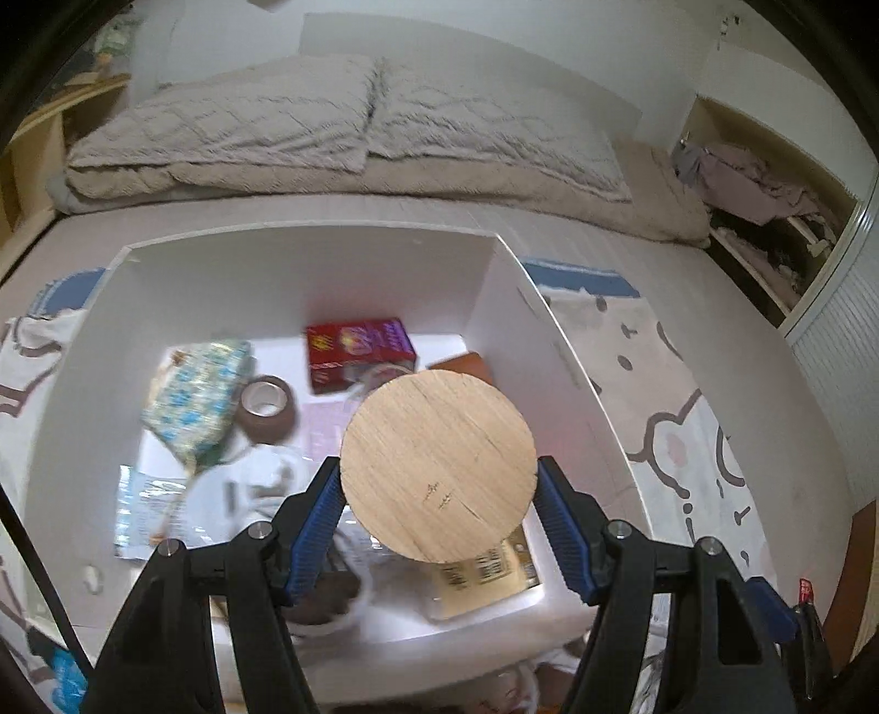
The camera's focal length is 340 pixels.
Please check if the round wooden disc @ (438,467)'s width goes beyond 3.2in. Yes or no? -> no
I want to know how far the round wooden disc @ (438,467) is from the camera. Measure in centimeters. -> 10.3cm
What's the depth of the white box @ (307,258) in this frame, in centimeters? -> 22.7cm
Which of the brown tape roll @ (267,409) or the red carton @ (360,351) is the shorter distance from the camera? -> the brown tape roll
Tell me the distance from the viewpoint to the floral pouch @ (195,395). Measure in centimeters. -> 21.2cm
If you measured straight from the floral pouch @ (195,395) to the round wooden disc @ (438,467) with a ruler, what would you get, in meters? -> 0.217m
